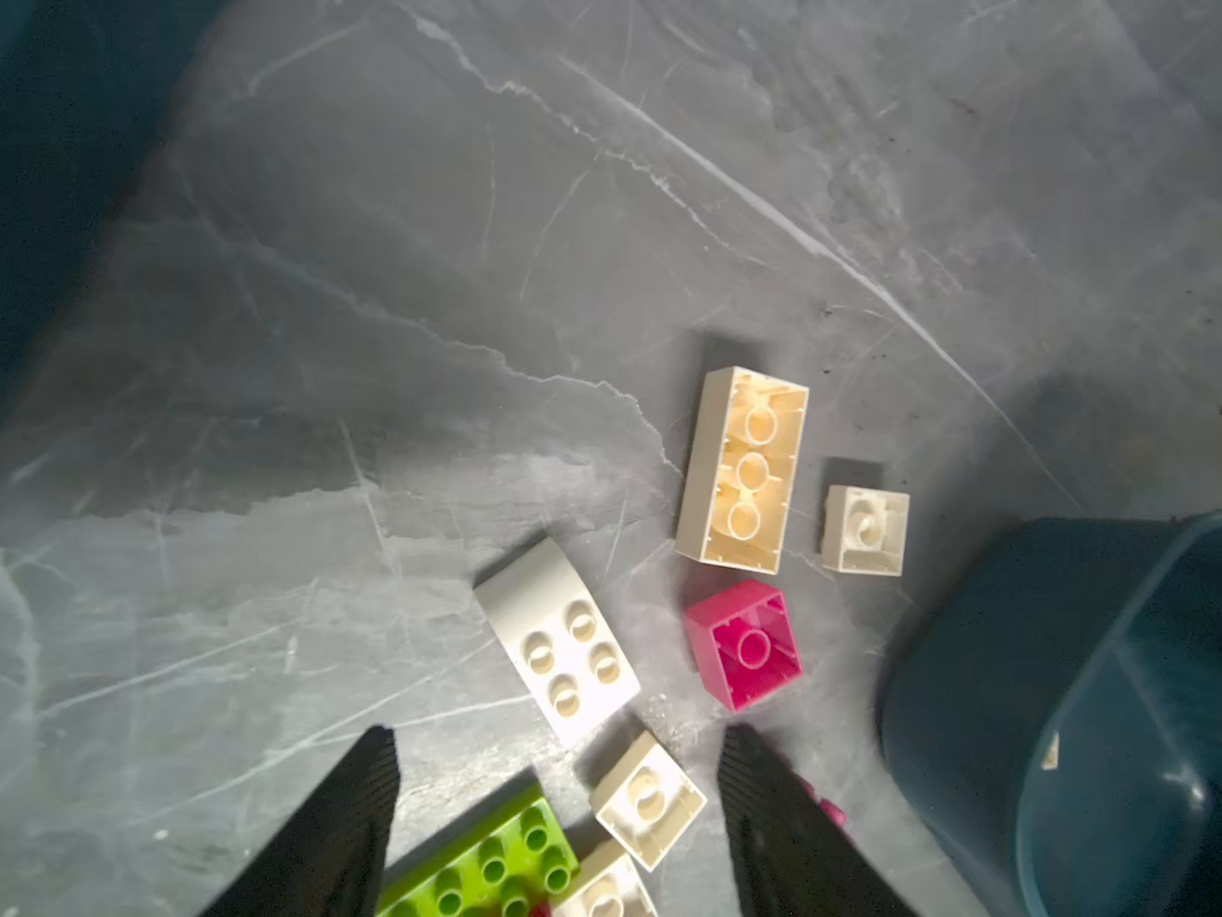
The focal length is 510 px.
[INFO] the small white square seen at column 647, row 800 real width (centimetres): 3.3
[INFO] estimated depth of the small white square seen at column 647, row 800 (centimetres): 19.0
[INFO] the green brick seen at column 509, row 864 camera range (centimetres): 17.5
